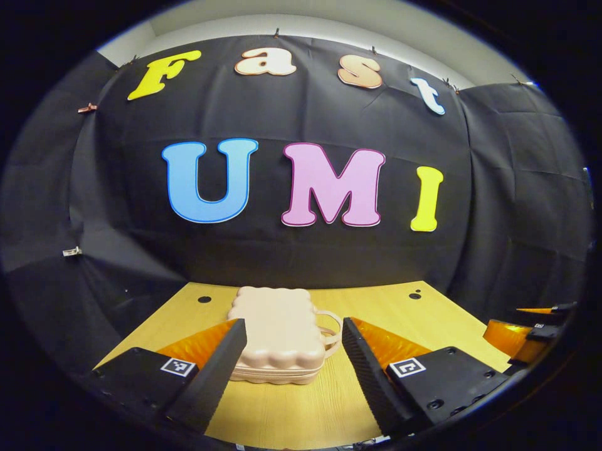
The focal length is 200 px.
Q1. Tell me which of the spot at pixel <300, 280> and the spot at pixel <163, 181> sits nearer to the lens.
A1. spot at pixel <163, 181>

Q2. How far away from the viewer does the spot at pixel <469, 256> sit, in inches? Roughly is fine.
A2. 30

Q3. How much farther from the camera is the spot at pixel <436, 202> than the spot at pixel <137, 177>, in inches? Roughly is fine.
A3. 8

